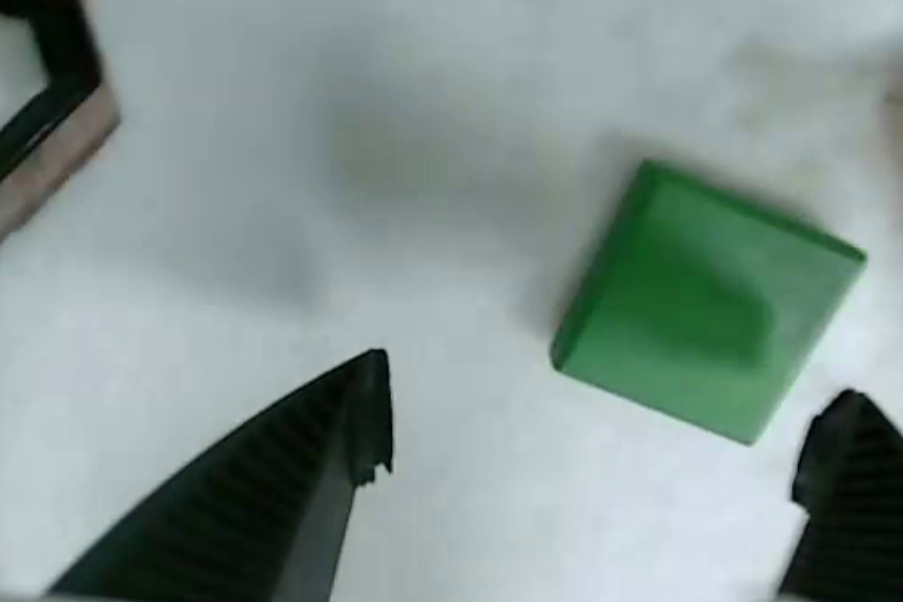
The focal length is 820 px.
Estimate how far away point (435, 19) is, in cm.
11.4
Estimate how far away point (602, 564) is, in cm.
15.1
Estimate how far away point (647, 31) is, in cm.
11.5
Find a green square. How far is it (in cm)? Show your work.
Pixel: (705, 301)
Edge pixels: (598, 254), (804, 358)
Apparent size = sqrt((804 - 598)**2 + (358 - 254)**2) = 231 px
True size ~ 3.6 cm
Depth = focal length * true size / apparent size = 820 * 3.6 / 231 = 12.8 cm
